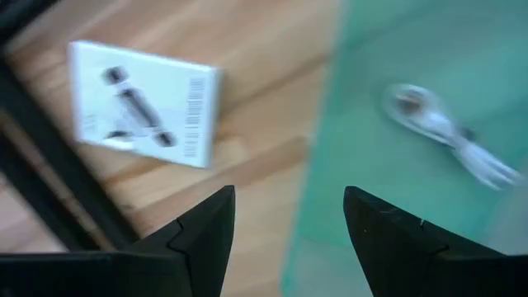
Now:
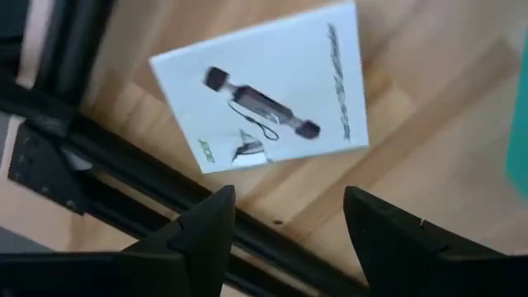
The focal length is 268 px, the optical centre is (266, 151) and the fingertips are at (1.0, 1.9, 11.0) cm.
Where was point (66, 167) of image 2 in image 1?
out of view
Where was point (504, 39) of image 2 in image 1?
[303, 137]
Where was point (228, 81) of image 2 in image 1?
[123, 82]
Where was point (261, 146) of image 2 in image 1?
[131, 137]
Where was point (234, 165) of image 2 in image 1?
[103, 143]
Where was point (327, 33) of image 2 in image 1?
[189, 83]
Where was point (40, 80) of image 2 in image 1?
out of view
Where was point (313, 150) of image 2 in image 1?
[165, 156]
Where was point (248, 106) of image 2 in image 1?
[126, 105]
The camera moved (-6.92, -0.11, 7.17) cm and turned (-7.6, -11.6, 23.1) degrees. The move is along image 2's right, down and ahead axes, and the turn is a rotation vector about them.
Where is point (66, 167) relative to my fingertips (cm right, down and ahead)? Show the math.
In image 1: out of view, so can't triangulate
Depth ~ 20.1 cm
Right of the camera ~ -15.2 cm
Down from the camera ~ 1.3 cm
From the fingertips = (right, down, depth) - fingertips = (-15.2, 1.3, 20.1) - (1.0, 1.9, 11.0) = (-16.2, -0.6, 9.1) cm
Is that point where the fingertips would close? no
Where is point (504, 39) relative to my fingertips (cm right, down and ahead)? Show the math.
In image 1: (303, 137)
Lens distortion: small
Corrected for the turn = (303, 137) rotated by (7.6, 11.6, -23.1) degrees = (344, 74)
Disparity in x = 344 - 504 = -160 px
Pixels from centre = 344 - 266 = 78 px
Depth = (focal length * move right - pixels from centre * move ahead) / disparity = (268 * (-6.92) - 78 * 7.17) / (-160) = (-1854.56 - 559.26) / (-160) = -2413.82 / (-160) = 15.1 cm
Right of the camera ~ 13.6 cm
Down from the camera ~ -6.4 cm
From the fingertips = (right, down, depth) - fingertips = (13.6, -6.4, 15.1) - (1.0, 1.9, 11.0) = (12.6, -8.3, 4.1) cm
Is that point where the fingertips would close? no
